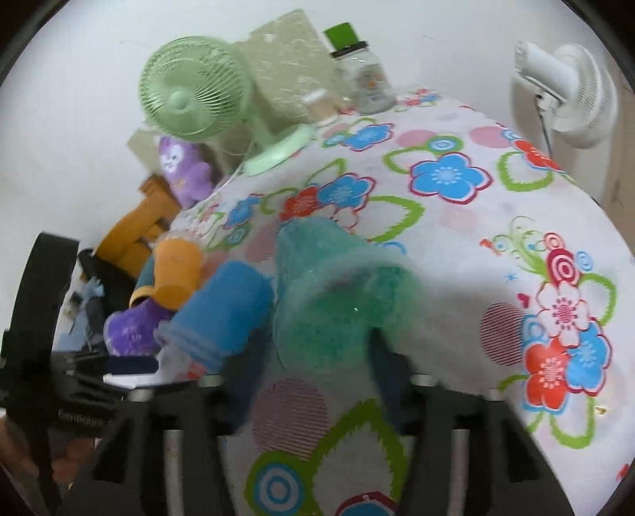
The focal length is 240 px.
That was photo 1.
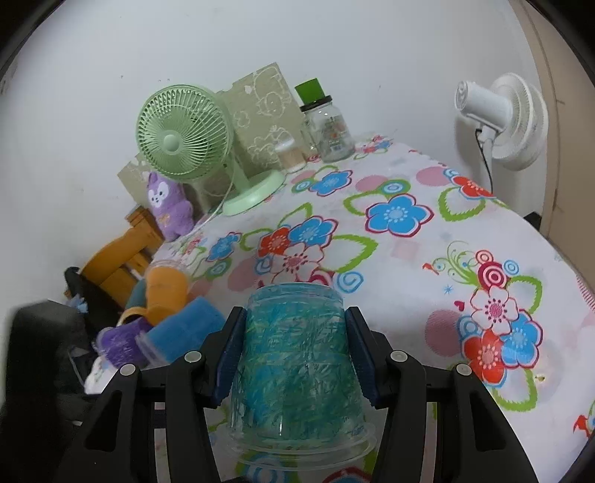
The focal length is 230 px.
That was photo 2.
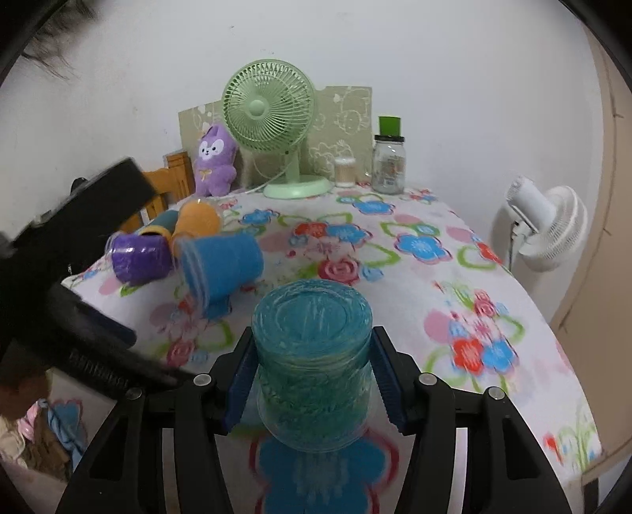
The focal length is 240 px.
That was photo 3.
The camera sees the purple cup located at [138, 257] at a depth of 246 mm.
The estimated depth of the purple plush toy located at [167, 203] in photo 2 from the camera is 544 mm.
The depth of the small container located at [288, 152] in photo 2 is 507 mm.
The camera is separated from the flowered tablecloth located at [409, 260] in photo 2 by 191 mm.
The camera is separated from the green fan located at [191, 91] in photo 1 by 266 mm.
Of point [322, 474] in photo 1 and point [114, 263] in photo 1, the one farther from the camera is point [114, 263] in photo 1.
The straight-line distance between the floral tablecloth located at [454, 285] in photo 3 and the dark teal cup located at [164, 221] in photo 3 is 406 mm.
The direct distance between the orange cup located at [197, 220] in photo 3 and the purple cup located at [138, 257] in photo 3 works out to 98 mm.
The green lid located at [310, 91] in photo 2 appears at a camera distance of 380 mm.
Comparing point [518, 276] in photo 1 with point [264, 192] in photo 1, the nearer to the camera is point [518, 276] in photo 1.
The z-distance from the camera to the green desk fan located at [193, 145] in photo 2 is 357 mm.
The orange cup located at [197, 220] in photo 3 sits 304 mm from the camera.
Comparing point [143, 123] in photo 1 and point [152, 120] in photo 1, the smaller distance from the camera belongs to point [152, 120] in photo 1.
